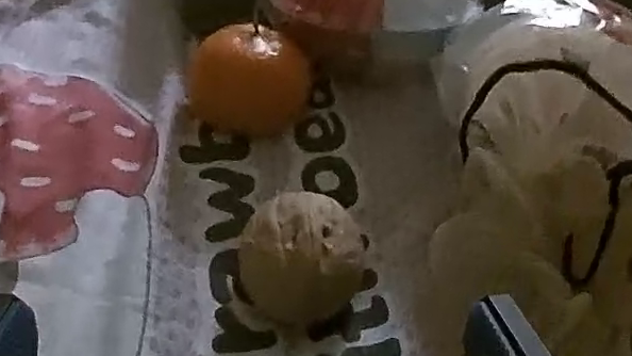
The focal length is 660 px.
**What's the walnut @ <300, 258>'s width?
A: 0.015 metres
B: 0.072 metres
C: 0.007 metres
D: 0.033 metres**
D

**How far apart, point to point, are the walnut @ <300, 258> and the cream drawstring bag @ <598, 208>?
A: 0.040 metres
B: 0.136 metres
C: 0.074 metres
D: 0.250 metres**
C

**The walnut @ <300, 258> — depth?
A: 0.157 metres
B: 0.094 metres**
A

